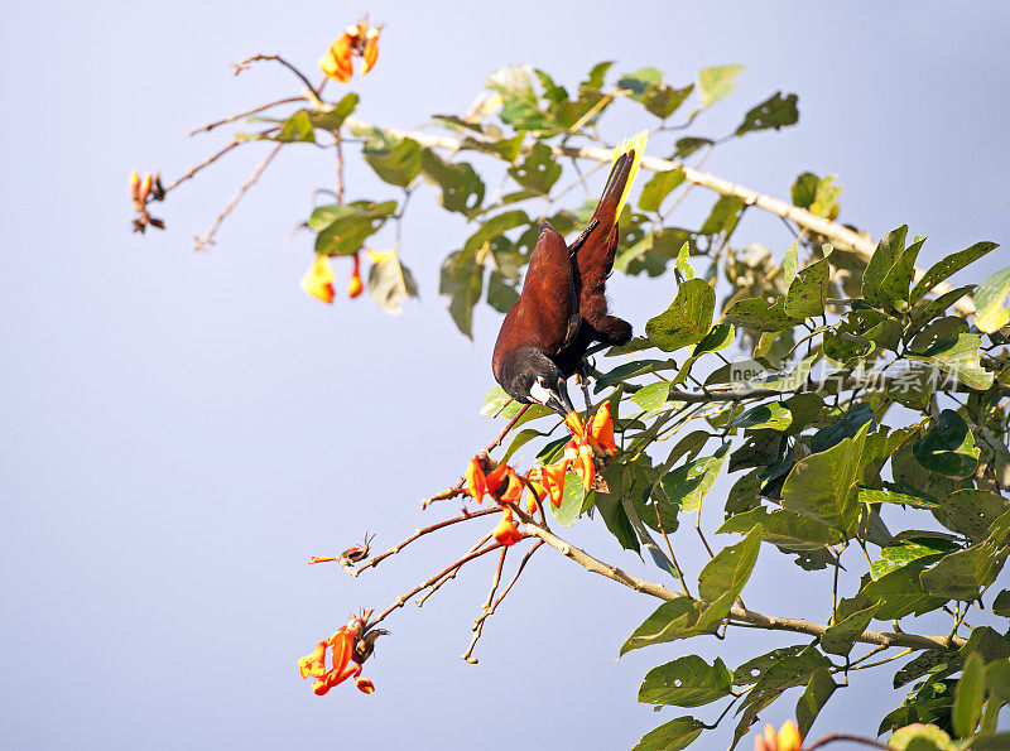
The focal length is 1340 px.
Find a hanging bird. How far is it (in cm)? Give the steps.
Location: (564, 299)
Opposite edges: (524, 403), (643, 133)
Span in the image = sqrt((643 - 524)**2 + (403 - 133)**2) = 295 px
Actual span ~ 45.3 cm
Depth = focal length * actual span / span in the image = 1340 * 45.3 / 295 = 205.8 cm
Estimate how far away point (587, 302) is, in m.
2.090
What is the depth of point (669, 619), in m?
1.530
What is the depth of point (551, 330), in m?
2.023
